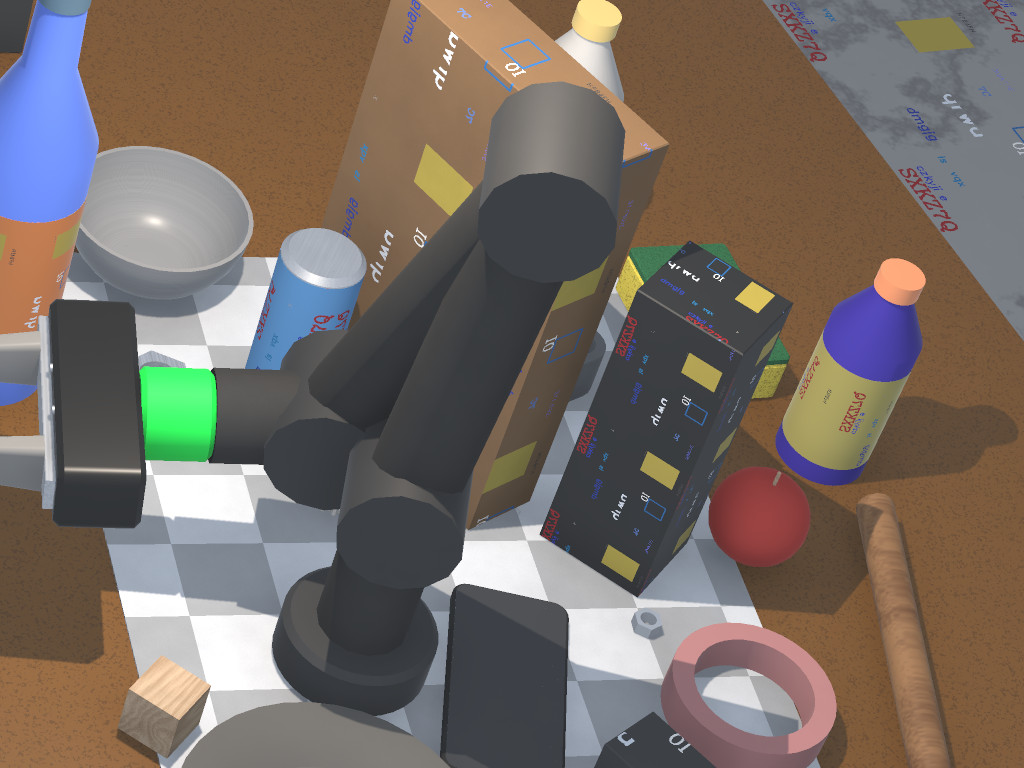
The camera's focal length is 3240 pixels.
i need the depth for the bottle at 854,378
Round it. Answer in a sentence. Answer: The depth is 7 feet.
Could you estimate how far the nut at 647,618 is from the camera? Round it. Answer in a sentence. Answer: It's about 7 feet away.
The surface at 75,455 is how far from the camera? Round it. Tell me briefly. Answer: Depth: 6 feet.
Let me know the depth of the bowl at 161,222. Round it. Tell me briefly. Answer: Estimated at 7 feet.
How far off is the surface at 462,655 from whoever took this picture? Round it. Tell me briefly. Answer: Maybe 6 feet.
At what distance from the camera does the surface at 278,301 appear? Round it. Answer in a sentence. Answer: Its depth is about 6 feet.
